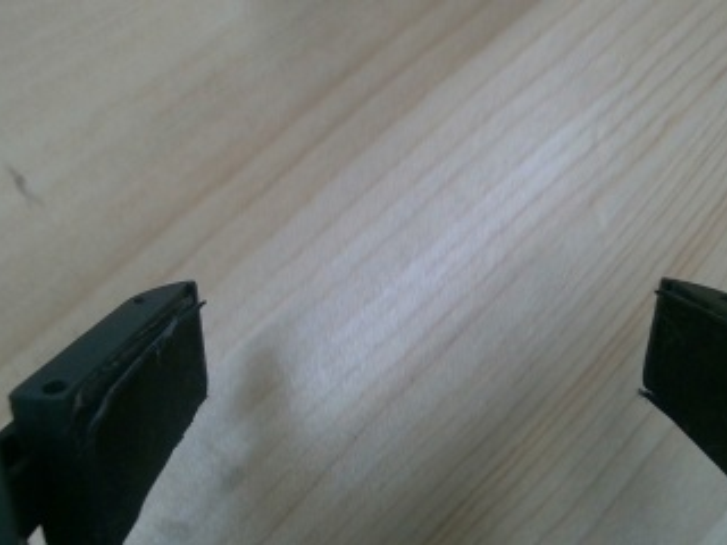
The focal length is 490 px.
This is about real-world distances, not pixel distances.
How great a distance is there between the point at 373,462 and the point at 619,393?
0.196 feet

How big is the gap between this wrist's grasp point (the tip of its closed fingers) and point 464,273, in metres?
0.02

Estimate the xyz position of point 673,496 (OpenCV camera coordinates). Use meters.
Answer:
(0.069, 0.050, 0.108)

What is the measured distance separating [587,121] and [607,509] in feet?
0.33

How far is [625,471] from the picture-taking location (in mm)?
110

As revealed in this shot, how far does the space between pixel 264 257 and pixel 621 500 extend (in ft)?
0.33

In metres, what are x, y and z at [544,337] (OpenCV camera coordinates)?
(0.044, 0.016, 0.119)

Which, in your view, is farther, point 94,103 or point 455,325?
point 94,103

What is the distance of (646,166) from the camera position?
0.431 feet

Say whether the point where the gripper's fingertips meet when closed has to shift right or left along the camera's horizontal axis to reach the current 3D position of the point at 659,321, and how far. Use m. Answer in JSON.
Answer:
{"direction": "right", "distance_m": 0.043}

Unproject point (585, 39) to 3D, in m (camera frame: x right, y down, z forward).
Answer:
(0.066, -0.069, 0.145)

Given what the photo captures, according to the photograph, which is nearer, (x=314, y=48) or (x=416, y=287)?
(x=416, y=287)

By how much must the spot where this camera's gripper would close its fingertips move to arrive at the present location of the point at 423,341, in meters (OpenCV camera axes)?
(0.003, 0.009, 0.007)

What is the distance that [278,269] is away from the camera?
128 millimetres

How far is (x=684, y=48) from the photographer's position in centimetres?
14.2

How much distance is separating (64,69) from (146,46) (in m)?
0.03

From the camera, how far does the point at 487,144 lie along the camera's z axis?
0.446ft

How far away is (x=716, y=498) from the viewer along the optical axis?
0.11m

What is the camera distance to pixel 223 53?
0.15 m

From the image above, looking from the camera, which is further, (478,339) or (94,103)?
(94,103)

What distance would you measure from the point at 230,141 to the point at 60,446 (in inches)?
3.92

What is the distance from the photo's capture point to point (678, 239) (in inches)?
4.92

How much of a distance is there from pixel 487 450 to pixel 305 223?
0.07 meters

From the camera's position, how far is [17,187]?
0.455ft

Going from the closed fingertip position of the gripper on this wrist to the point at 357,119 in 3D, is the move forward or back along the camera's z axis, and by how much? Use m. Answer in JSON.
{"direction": "forward", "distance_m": 0.027}
